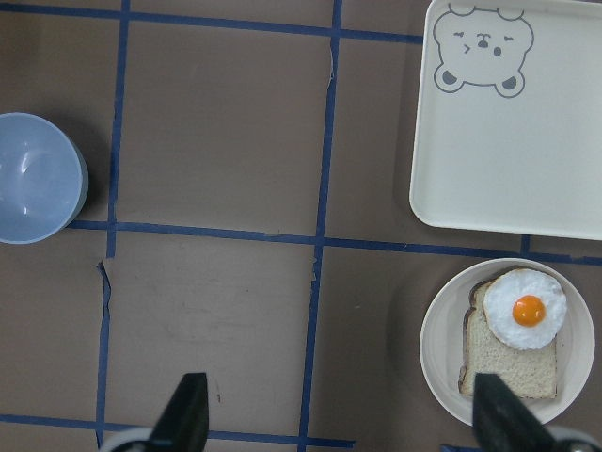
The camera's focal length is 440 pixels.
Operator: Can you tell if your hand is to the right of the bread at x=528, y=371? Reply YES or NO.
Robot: NO
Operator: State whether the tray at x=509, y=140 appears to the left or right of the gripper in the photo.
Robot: right
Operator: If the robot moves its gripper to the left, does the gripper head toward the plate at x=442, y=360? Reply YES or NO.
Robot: NO
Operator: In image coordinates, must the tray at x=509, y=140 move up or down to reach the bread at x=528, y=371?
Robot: down
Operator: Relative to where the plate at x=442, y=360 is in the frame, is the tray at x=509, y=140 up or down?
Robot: up
